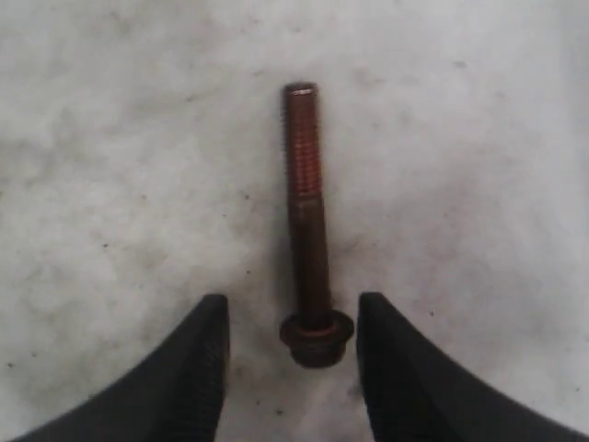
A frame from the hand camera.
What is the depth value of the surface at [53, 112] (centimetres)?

10.5 centimetres

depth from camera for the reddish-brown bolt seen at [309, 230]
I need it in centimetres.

11.8 centimetres

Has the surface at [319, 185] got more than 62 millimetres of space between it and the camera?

Yes

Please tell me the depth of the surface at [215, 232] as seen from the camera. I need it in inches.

4.8 inches

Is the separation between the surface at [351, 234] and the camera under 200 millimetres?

Yes

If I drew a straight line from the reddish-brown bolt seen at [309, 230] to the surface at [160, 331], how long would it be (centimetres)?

5.1 centimetres

